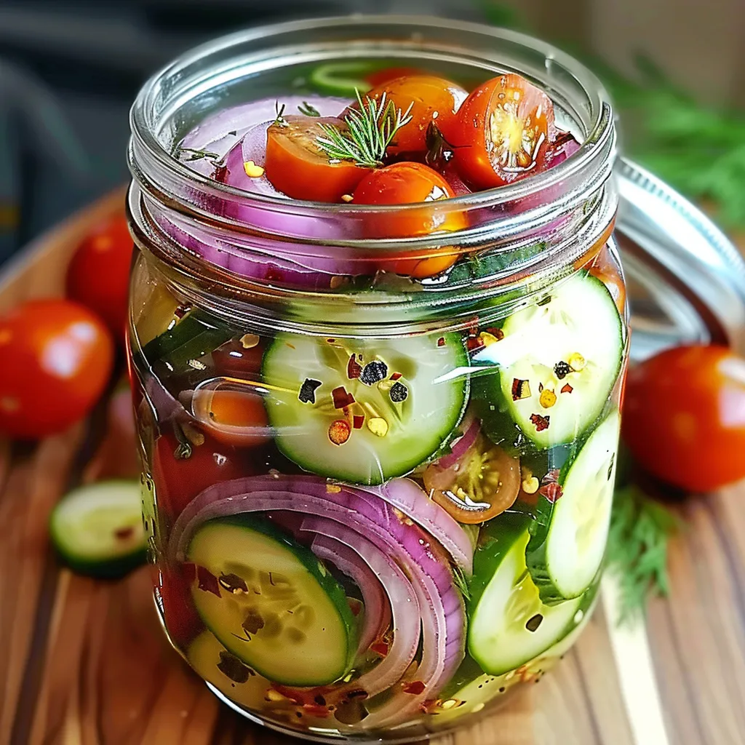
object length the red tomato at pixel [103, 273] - 0.030 m
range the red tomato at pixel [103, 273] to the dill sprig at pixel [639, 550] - 0.154 m
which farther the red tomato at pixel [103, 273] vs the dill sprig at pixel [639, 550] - the red tomato
